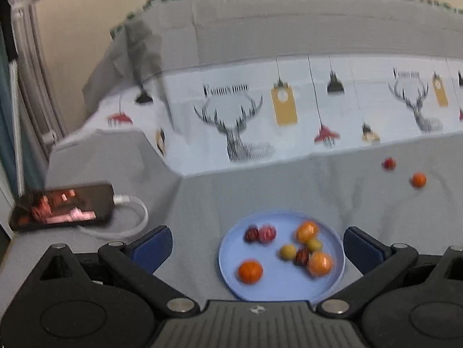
in the frame, does the grey cloth at (x=362, y=197) sit left or right of the pale blue plate at (x=285, y=280)? Return JSON.
Answer: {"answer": "right"}
The phone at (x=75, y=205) is the target. Does the grey cloth at (x=362, y=197) need to go farther from the camera or closer to it to reach it? Answer with one word. Return JSON.
Answer: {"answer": "closer"}
Toward the orange fruit at (x=249, y=271) in the image: is the grey cloth at (x=362, y=197) moved up or down? Return JSON.
Answer: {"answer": "down"}
To place the phone at the grey cloth at (x=362, y=197), which direction across the image would it travel, left or right? Return JSON.
Answer: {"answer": "right"}
Is the orange fruit at (x=249, y=271) less than 6 centimetres wide? Return JSON.
Answer: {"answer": true}
Someone wants to drag the orange fruit at (x=249, y=271) to the phone. Do they drag it right or left in the picture? Return JSON.
Answer: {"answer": "left"}
